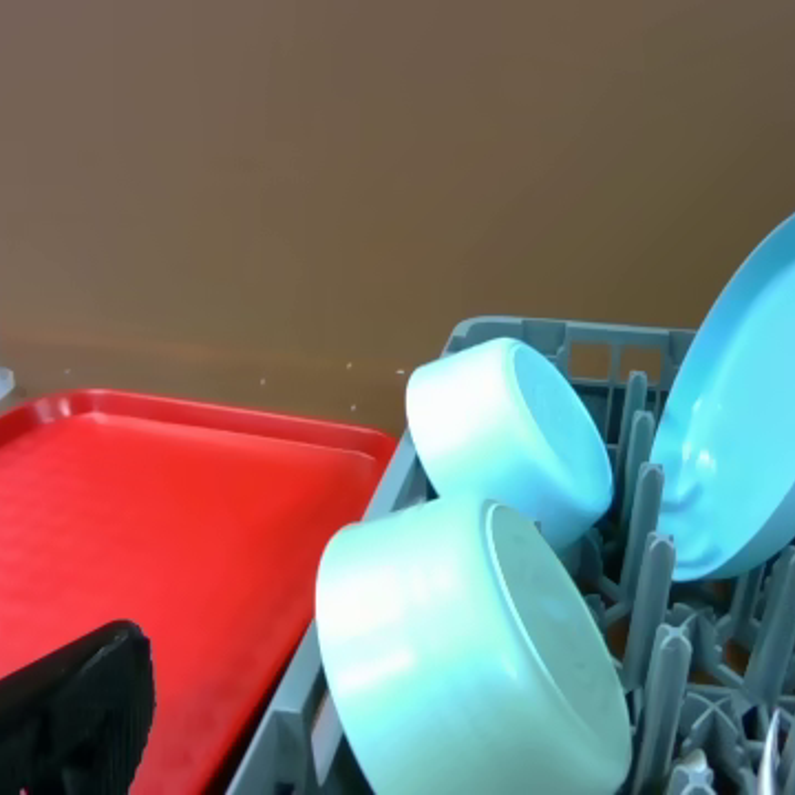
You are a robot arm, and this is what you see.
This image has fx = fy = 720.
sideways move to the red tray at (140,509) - left by 216 millimetres
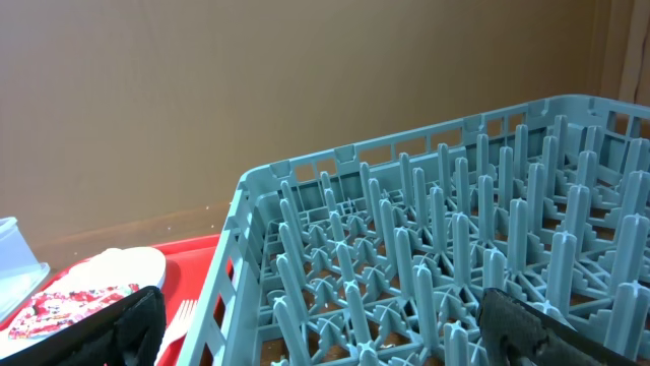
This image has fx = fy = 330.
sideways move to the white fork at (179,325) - left by 155 millimetres
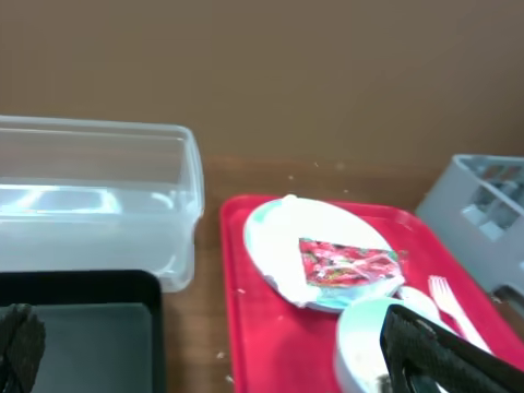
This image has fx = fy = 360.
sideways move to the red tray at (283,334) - right by 70 millimetres
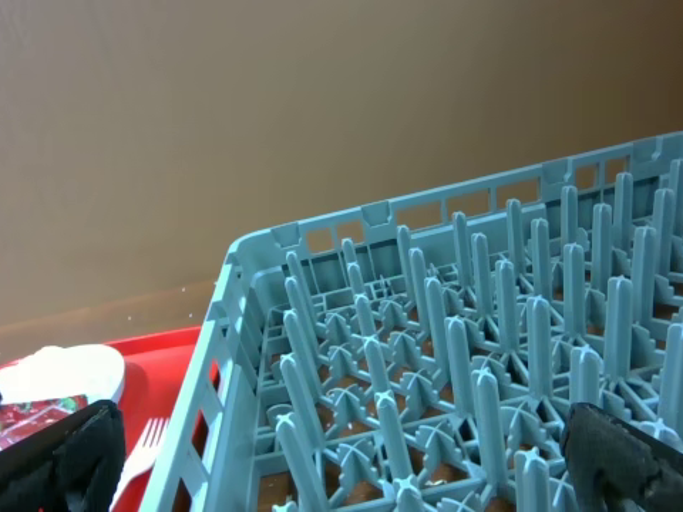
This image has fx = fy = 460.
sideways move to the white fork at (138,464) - left by 156 millimetres
